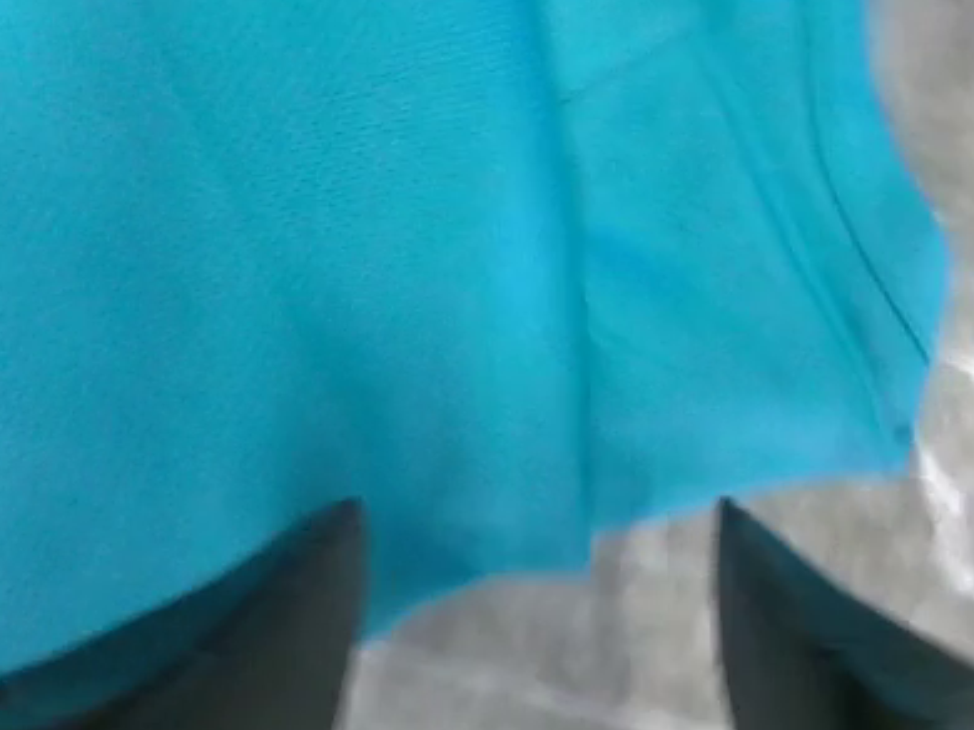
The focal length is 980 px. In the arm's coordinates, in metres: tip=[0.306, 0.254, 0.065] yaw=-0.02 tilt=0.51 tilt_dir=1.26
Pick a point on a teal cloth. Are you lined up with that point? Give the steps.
Teal cloth: pixel (70, 285)
Spot straight below the gripper: (507, 409)
Error right in the image ≈ -0.062 m
Error up in the image ≈ 0.039 m
Image right, in the arm's axes = (cos(yaw), sin(yaw)) = (cos(-0.02), sin(-0.02)) = (1.000, -0.020)
Image up, in the arm's axes = (-sin(yaw), cos(yaw)) = (0.020, 1.000)
Move = error right × image right + error up × image up = -0.062 × (1.000, -0.020) + 0.039 × (0.020, 1.000) = (-0.061, 0.040) m
Target = tip + move = (0.306, 0.254) + (-0.061, 0.040) = (0.245, 0.294) m
Distance to move = √((-0.061)² + 0.040²) = 0.073 m
Lined up (within 0.02 m)? 0.073 ≥ 0.02, so no
